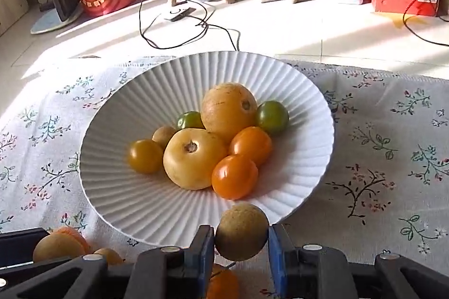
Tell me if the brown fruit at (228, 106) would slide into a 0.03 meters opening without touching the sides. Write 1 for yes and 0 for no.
0
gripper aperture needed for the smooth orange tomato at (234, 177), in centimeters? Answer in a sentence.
The smooth orange tomato at (234, 177) is approximately 3.0 centimeters in width.
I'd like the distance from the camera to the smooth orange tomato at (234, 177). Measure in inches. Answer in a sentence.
The range from the camera to the smooth orange tomato at (234, 177) is 9.5 inches.
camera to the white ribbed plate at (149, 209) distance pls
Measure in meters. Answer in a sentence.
From the viewpoint of this photo, the white ribbed plate at (149, 209) is 0.250 meters away.
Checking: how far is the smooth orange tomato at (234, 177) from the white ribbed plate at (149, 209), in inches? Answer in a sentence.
Measured in 3D, the distance from the smooth orange tomato at (234, 177) to the white ribbed plate at (149, 209) is 2.7 inches.
